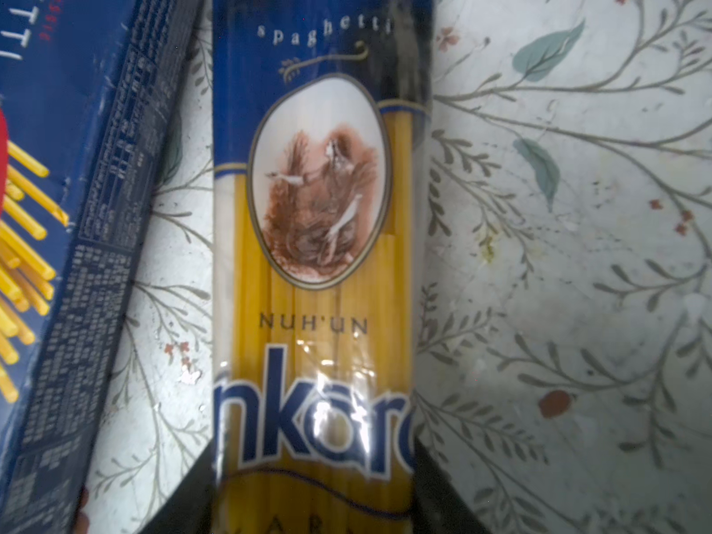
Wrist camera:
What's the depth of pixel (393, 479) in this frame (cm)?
Around 6.4 centimetres
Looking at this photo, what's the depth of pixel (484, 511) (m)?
Around 0.105 metres
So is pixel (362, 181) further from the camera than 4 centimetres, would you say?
Yes
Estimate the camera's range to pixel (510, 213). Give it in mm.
Around 118 millimetres
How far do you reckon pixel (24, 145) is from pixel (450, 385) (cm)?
Around 15.5 centimetres
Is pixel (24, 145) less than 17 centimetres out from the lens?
Yes
